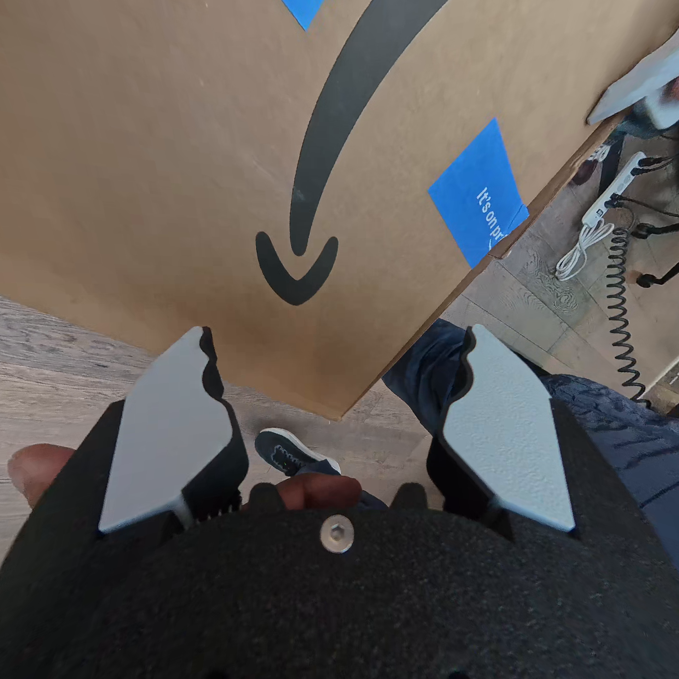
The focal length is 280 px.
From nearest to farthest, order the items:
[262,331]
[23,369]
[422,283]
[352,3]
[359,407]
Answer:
[352,3]
[262,331]
[422,283]
[23,369]
[359,407]

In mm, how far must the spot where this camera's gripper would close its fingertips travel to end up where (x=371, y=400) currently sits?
1087

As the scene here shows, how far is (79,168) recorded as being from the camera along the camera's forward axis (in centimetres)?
14.0

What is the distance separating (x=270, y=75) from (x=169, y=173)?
2.91 inches

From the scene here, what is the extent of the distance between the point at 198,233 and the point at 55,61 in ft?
0.273

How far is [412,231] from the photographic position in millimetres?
226

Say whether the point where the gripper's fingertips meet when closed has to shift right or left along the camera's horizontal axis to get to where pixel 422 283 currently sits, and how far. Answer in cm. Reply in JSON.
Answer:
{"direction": "right", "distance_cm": 7.5}

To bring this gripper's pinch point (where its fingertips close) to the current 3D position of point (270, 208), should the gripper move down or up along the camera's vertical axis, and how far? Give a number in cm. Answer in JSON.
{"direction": "up", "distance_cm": 7.3}

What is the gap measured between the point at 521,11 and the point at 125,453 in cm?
30.4

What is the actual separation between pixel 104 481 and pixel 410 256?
23.0 cm

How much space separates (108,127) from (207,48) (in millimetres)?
60

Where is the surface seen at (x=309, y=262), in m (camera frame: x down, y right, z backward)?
(-0.056, -0.022, -0.207)

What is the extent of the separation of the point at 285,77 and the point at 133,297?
15.3cm

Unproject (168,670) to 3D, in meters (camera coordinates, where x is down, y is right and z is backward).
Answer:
(0.043, -0.022, -0.037)

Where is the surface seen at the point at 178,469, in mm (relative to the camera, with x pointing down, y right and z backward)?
(29, -36, -64)

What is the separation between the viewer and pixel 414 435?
1.453m

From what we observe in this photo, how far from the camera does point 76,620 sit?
1.70 inches

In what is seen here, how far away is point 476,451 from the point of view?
6.8cm

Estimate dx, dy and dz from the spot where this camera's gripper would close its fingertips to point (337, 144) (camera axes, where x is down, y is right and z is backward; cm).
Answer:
(-11.1, 0.0, -3.2)

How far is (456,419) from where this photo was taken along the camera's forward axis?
76 millimetres

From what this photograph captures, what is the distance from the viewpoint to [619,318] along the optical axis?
156.7 cm

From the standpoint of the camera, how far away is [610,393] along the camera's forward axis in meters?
0.288

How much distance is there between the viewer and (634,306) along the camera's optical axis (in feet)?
5.363

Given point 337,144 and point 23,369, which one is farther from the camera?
point 23,369

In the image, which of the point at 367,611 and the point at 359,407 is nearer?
the point at 367,611

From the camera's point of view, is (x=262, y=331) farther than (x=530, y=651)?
Yes

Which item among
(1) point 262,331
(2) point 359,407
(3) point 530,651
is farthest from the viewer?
(2) point 359,407
